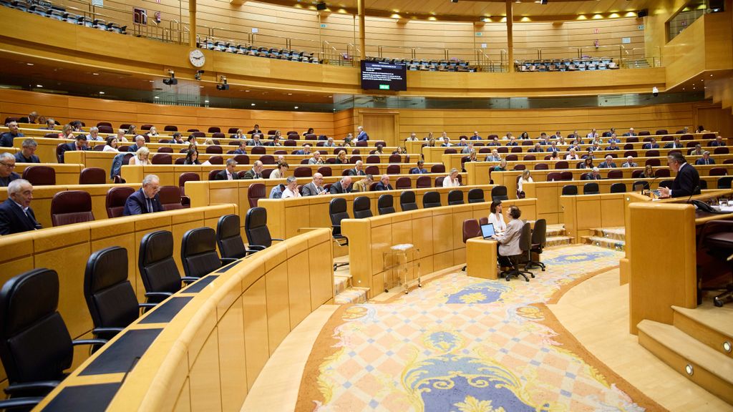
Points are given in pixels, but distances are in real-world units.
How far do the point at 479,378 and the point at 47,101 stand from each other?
1334 cm

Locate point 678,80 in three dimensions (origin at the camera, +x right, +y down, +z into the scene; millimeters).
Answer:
(10362, -4176, 15109)

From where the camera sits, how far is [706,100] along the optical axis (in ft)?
53.4

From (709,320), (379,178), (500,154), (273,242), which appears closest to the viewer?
(709,320)

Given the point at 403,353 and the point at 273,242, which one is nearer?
the point at 403,353

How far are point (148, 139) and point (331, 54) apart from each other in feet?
26.8

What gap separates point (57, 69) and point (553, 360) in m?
12.6

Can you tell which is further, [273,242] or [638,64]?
[638,64]

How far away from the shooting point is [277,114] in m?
15.8

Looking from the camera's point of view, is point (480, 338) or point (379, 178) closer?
point (480, 338)

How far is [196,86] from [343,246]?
29.8 ft

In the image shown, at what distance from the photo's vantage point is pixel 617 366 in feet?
9.84

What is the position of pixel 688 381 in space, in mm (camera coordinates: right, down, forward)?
(1906, 1041, 2693)

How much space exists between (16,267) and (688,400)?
3.57m

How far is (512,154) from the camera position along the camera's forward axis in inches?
478

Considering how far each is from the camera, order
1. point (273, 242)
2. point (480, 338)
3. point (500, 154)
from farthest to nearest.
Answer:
point (500, 154)
point (273, 242)
point (480, 338)

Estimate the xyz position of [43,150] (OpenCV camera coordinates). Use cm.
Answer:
(-509, -87, 716)

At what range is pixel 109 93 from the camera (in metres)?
13.1

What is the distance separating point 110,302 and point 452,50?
17747mm

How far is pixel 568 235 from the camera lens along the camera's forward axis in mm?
8594

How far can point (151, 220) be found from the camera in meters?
3.49

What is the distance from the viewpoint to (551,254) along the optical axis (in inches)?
295

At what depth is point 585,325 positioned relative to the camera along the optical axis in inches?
148
